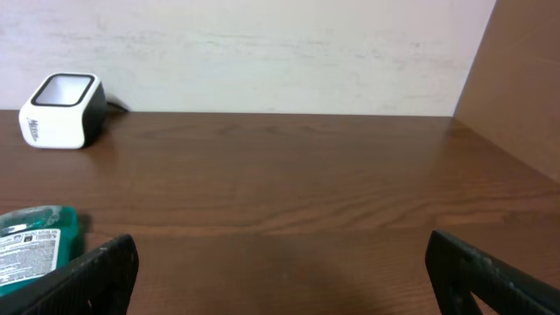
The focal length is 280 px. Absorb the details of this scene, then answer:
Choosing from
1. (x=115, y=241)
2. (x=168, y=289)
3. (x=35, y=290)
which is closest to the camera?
(x=35, y=290)

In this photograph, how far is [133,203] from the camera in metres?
0.338

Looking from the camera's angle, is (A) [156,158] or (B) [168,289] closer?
(B) [168,289]

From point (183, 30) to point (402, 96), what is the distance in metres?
0.451

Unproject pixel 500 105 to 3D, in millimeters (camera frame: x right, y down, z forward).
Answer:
(415, -95, 524)

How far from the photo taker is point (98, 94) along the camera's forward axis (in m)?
0.461

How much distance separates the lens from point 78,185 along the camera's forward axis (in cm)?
36.0

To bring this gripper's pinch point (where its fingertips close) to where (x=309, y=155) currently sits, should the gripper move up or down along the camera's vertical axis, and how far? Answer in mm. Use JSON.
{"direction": "up", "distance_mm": 37}

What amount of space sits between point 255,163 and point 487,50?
50.3 centimetres

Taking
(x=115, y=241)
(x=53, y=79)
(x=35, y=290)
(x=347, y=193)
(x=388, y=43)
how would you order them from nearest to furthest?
1. (x=35, y=290)
2. (x=115, y=241)
3. (x=347, y=193)
4. (x=53, y=79)
5. (x=388, y=43)

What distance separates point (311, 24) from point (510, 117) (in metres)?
0.397

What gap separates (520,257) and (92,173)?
526 millimetres

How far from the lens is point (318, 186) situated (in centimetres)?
39.0

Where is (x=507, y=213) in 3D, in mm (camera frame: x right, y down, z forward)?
(297, 74, 363)

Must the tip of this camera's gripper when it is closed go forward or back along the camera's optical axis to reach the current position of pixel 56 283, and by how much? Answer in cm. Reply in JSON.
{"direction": "back", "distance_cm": 3.3}

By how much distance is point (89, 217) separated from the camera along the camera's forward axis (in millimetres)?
314

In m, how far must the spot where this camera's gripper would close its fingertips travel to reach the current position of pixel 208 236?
0.224

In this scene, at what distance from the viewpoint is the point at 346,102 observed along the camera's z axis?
1.939ft

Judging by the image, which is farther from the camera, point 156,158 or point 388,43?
point 388,43

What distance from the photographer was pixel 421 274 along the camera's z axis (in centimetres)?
27.5

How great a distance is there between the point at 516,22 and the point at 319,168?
438 millimetres

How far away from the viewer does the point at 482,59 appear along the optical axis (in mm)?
556

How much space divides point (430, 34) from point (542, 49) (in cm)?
16.8

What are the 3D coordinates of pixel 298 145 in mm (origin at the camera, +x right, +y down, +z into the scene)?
(36, -18, 486)

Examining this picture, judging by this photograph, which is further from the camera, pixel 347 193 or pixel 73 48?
pixel 73 48

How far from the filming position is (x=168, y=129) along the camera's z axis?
20.01 inches

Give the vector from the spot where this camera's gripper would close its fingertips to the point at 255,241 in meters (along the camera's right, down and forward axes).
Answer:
(-0.024, 0.055, 0.205)
